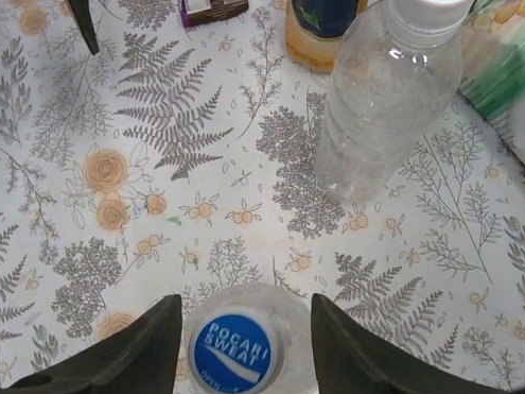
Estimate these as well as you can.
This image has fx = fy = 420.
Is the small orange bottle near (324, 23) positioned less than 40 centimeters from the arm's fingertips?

Yep.

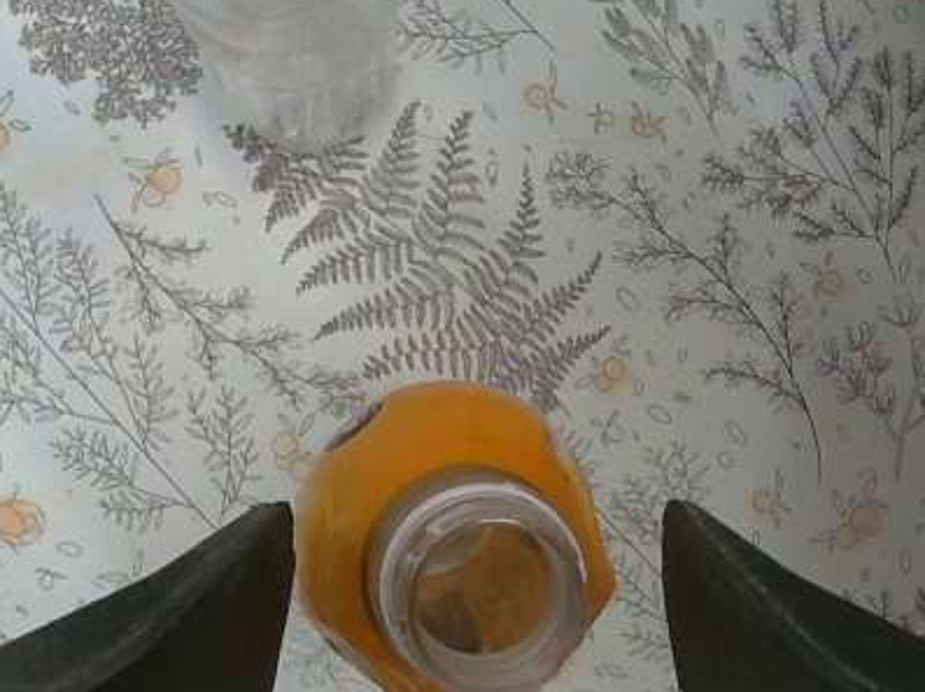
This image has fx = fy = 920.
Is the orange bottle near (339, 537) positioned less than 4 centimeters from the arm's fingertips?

Yep.

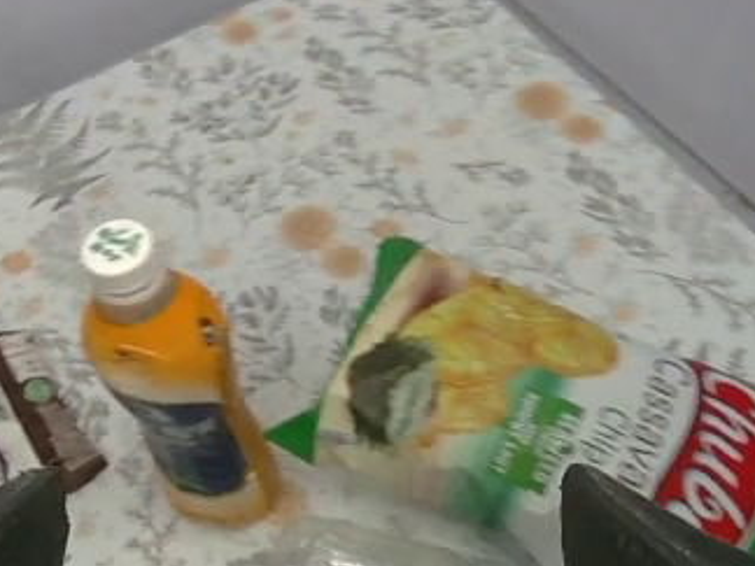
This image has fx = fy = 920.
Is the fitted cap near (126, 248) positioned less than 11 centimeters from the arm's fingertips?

Nope.

